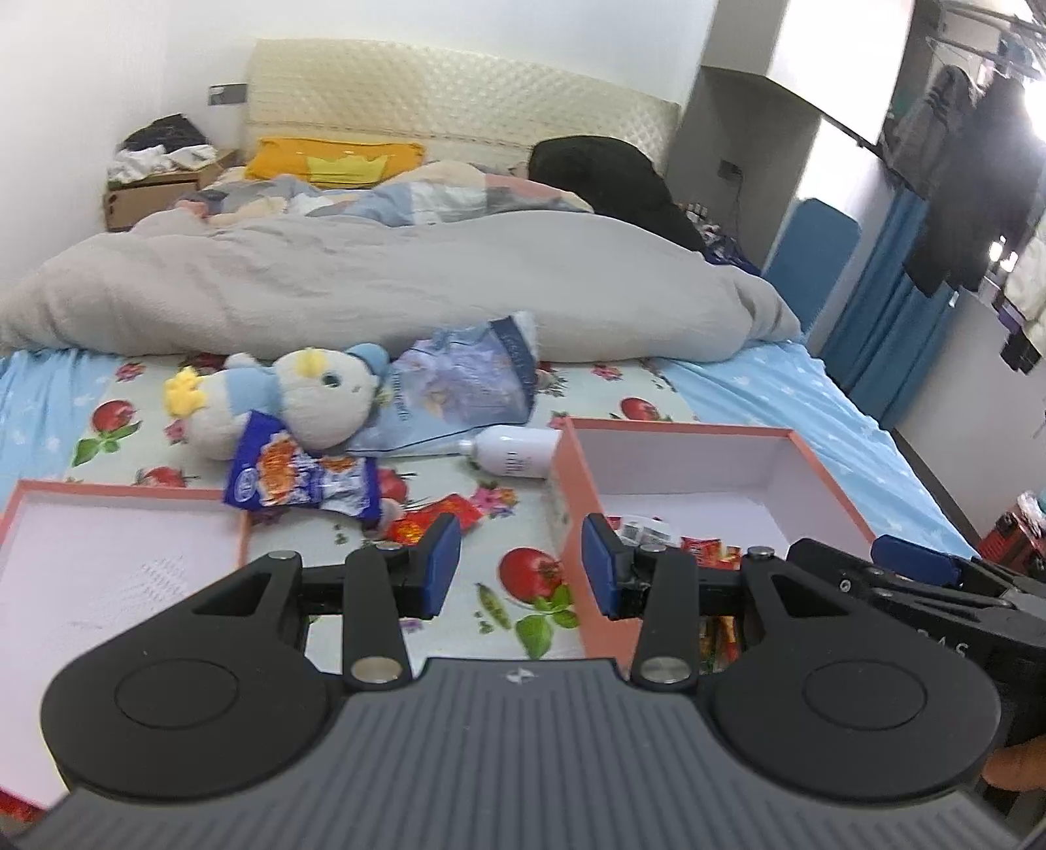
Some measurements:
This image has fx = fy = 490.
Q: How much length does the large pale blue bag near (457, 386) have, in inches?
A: around 8.1 inches
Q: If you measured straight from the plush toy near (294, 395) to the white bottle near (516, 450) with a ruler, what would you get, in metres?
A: around 0.258 metres
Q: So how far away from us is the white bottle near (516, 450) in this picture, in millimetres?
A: around 562 millimetres
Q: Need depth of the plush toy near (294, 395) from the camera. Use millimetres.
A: around 493 millimetres
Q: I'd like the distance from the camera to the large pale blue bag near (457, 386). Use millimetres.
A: around 596 millimetres
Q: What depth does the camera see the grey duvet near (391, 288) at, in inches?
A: around 29.3 inches
